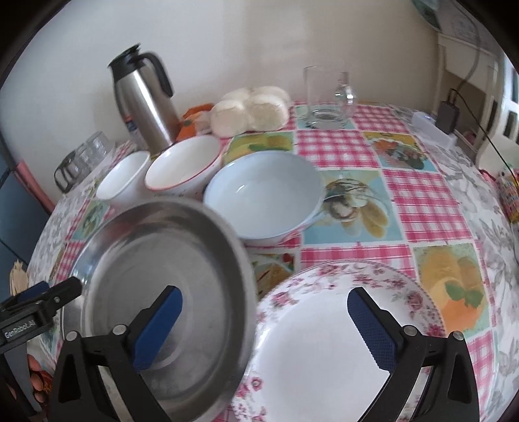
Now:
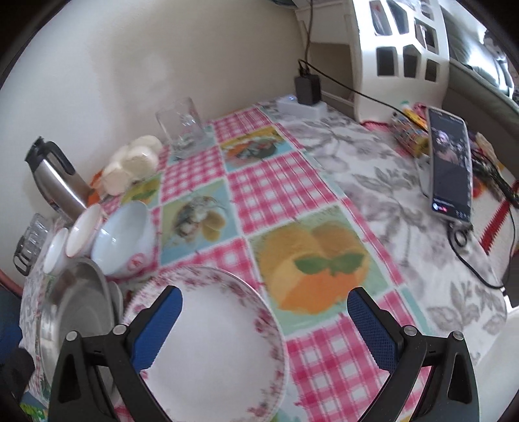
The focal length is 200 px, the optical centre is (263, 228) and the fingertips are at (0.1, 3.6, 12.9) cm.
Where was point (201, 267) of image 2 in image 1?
[385, 266]
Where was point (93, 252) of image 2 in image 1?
[207, 194]
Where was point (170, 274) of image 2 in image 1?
[345, 264]
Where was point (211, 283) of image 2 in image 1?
[385, 287]
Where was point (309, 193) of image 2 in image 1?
[454, 223]
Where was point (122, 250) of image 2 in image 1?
[252, 206]
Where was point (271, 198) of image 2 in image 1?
[427, 213]
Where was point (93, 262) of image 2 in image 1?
[208, 208]
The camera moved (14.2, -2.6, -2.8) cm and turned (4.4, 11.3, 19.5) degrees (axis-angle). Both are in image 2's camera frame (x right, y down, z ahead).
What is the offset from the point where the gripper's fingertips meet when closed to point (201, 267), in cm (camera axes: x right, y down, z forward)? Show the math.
In image 1: (385, 266)
Lens distortion: too large to triangulate
Estimated depth ≈ 18.4 cm
Right of the camera ≈ -6.0 cm
Down from the camera ≈ 3.7 cm
Offset = (right, down, depth) - fingertips = (-6.0, 3.7, 18.4) - (0.1, 3.6, 12.9) = (-6.1, 0.1, 5.5) cm
Between the fingers? no
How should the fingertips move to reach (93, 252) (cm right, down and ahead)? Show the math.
In image 1: (207, 194)
Lens distortion: too large to triangulate
Estimated depth ≈ 20.4 cm
Right of the camera ≈ -23.8 cm
Down from the camera ≈ 3.2 cm
Offset = (right, down, depth) - fingertips = (-23.8, 3.2, 20.4) - (0.1, 3.6, 12.9) = (-23.9, -0.4, 7.5) cm
Between the fingers? no
